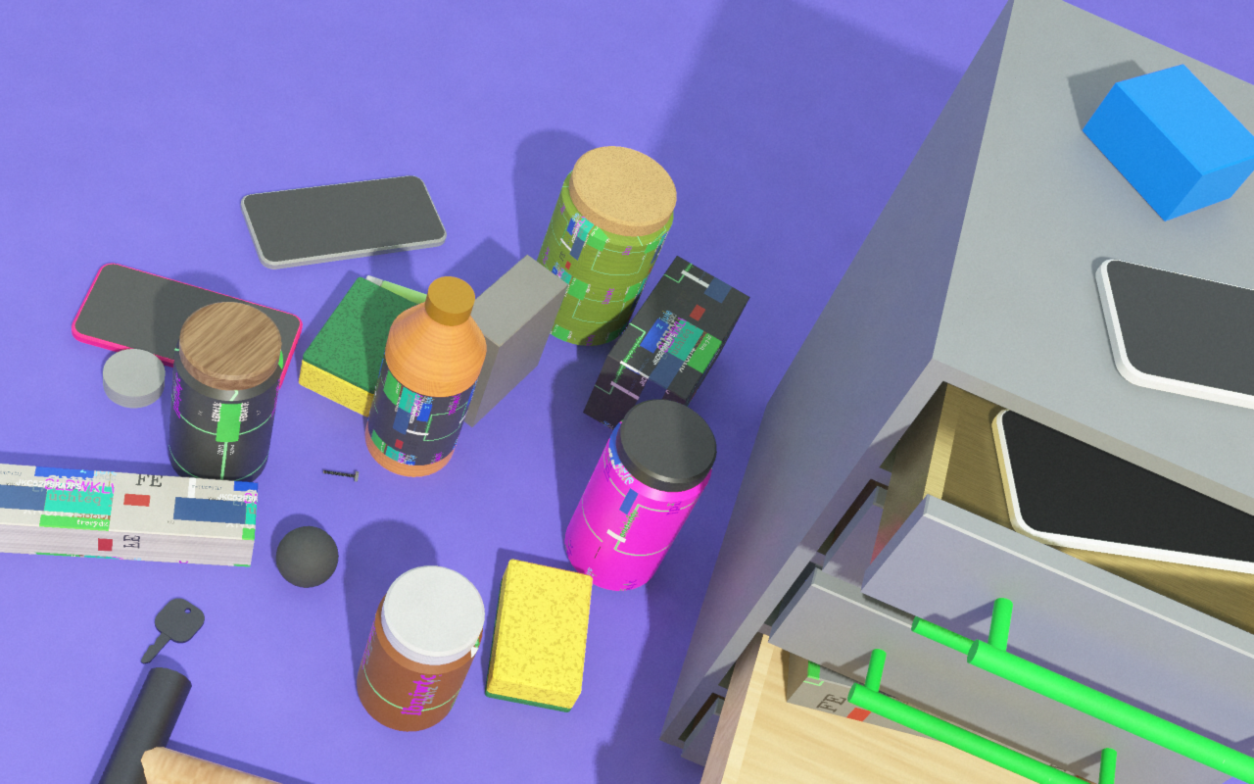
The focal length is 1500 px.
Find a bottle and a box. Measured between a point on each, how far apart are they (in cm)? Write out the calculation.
Bottle: pixel (426, 381), depth ≈ 96.1 cm
Box: pixel (513, 330), depth ≈ 102.3 cm
Offset in the image plane ≈ 6.2 cm
Depth offset = 102.3 - 96.1 = 6.2 cm
Total distance = √(offset in the image plane² + depth offset²) = √(6.2² + 6.2²) = 8.8 cm
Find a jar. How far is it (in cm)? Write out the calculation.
Pixel: (606, 240)
Opposite edges: (569, 342), (635, 151)
Size in pixels = √((635 - 569)² + (342 - 151)²) = 202 px
Real size ≈ 15.7 cm
Depth = focal length · real size / size in pixels = 1500 · 15.7 / 202 = 116.6 cm
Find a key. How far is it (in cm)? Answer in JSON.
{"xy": [174, 625], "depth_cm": 93.3}
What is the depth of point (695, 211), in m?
1.284
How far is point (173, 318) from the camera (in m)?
1.062
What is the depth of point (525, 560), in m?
1.034
